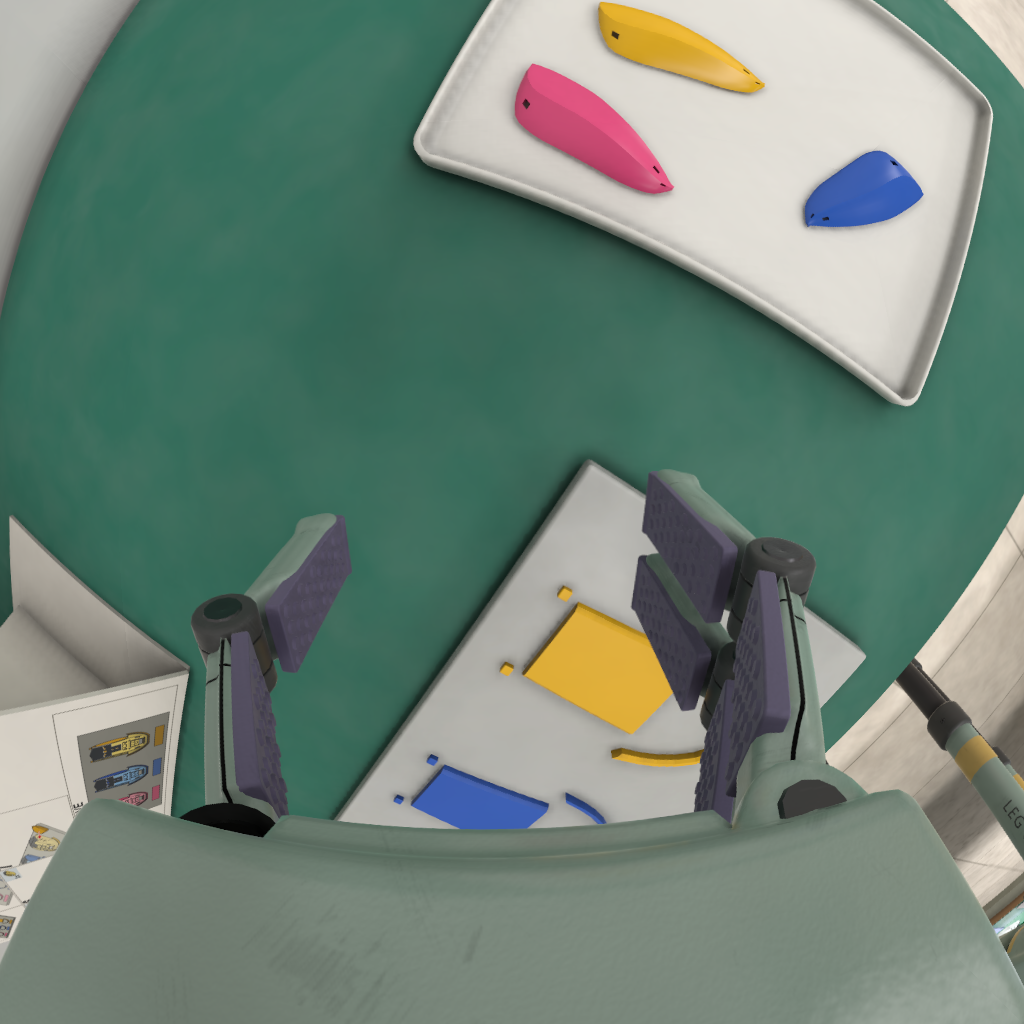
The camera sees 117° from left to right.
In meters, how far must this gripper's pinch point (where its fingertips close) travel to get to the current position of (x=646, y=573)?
0.043

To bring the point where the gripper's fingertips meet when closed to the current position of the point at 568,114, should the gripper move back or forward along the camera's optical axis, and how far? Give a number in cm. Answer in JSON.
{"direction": "forward", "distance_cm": 1.8}

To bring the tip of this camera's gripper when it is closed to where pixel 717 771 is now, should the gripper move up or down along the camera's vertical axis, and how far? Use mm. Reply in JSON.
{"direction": "down", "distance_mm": 30}

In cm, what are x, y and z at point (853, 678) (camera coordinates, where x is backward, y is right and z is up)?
(-23.3, 19.8, -9.7)

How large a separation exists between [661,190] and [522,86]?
0.070m

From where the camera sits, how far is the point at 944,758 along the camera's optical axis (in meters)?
1.287

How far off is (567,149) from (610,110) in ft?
0.086

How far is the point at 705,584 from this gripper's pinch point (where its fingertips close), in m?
0.055

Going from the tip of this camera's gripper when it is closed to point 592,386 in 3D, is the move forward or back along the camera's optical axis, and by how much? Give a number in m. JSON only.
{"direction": "forward", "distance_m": 0.063}

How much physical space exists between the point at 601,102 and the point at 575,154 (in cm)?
2.8

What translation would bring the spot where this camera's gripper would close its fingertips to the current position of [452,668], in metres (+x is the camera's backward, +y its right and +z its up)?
(-0.096, -0.023, -0.060)

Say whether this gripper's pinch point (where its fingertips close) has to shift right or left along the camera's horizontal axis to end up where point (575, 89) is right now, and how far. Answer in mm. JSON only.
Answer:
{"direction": "right", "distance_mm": 30}

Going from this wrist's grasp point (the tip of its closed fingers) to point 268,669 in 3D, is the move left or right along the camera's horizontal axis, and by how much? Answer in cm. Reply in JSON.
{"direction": "left", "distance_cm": 4.7}

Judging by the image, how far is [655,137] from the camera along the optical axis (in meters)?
0.154

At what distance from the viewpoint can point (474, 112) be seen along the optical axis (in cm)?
15.5

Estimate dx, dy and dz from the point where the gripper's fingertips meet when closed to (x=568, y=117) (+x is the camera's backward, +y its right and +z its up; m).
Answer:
(-0.019, 0.026, 0.164)

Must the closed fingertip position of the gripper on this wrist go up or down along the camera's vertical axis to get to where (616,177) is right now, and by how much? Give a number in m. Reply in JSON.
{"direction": "up", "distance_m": 0.142}

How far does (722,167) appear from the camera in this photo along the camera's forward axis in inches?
6.12

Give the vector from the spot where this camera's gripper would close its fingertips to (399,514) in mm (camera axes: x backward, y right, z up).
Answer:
(-86, -45, 13)

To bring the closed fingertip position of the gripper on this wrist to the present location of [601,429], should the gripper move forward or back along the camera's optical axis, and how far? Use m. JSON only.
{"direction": "forward", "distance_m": 0.069}
